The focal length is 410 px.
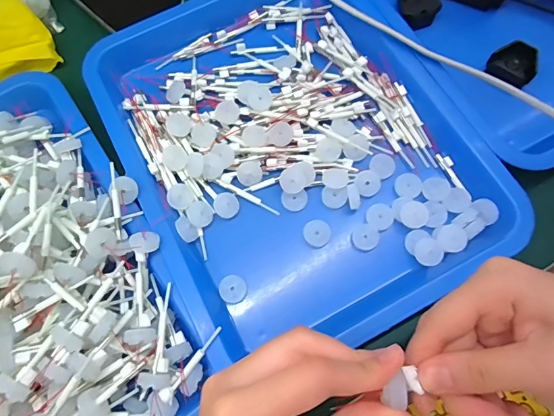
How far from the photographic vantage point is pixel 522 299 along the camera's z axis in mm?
195

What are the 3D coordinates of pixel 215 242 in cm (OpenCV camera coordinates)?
(-5.1, 2.7, 33.5)

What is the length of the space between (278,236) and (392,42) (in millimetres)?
196

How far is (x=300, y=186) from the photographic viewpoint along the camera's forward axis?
13.08 inches

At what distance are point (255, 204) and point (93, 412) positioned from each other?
18.2 cm

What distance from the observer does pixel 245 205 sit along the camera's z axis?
0.342 m

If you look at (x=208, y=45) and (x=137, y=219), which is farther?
(x=208, y=45)

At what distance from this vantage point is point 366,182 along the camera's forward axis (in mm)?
342

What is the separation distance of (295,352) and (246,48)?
293mm

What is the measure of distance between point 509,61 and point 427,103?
4.16 inches

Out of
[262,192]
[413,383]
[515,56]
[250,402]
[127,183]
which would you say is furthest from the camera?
[515,56]

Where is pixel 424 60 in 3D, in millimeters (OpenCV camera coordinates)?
(125, -127, 352)

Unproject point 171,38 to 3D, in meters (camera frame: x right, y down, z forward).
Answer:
(-0.104, -0.165, 0.387)

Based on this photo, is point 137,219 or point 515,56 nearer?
point 137,219

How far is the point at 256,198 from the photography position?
34.3cm

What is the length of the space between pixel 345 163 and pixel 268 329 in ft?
0.488

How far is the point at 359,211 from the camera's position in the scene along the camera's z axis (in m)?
0.343

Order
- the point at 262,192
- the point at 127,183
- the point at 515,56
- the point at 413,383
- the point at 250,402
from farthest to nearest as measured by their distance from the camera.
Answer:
the point at 515,56
the point at 262,192
the point at 127,183
the point at 413,383
the point at 250,402

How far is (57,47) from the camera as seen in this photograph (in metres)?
0.391

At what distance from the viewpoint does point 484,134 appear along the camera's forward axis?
0.333 m

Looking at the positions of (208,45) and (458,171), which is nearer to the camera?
(458,171)

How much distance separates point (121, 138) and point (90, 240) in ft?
0.324

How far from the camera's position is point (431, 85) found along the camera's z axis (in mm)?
346
